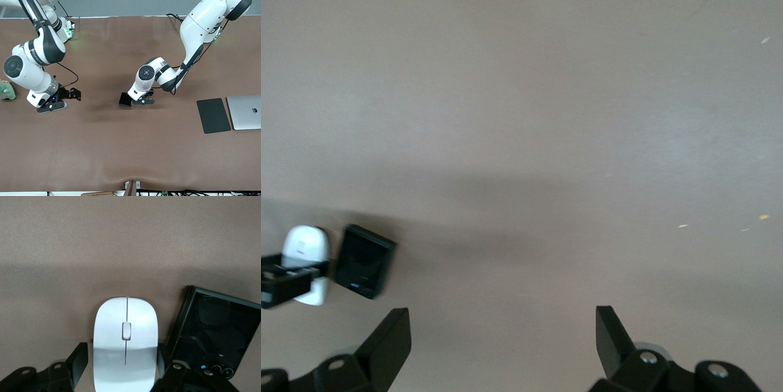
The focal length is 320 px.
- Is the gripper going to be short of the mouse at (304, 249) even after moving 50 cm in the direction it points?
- No.
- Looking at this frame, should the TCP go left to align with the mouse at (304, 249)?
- Yes.
